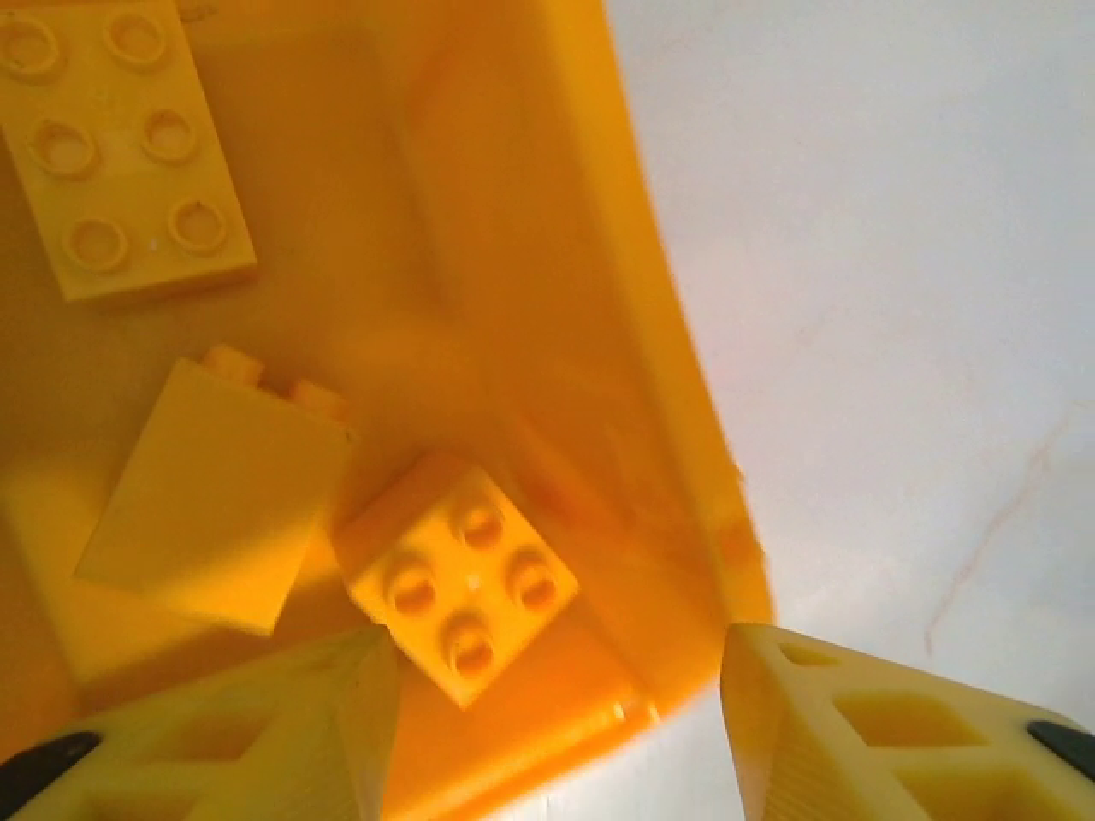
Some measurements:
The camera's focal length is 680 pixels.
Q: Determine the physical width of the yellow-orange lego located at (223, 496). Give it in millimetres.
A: 32
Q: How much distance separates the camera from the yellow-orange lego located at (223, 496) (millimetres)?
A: 112
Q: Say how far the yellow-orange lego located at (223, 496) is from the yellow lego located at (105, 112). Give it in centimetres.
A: 6.9
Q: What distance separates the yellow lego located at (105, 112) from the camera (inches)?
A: 4.5
